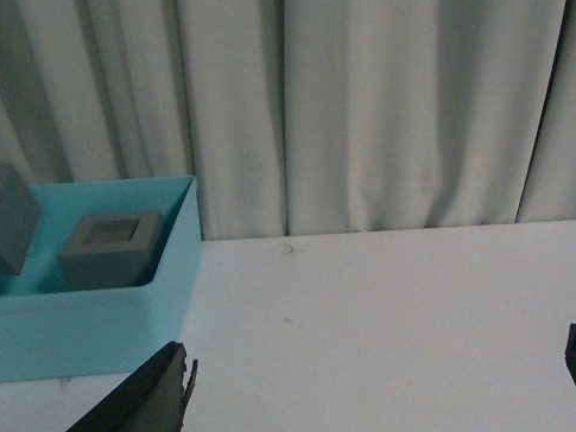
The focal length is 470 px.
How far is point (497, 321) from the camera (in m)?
0.502
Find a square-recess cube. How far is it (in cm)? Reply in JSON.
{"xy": [109, 251], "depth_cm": 47.4}
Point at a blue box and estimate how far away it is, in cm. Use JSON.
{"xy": [75, 341], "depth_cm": 41.8}
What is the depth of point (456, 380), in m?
0.434
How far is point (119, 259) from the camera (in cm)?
47.8
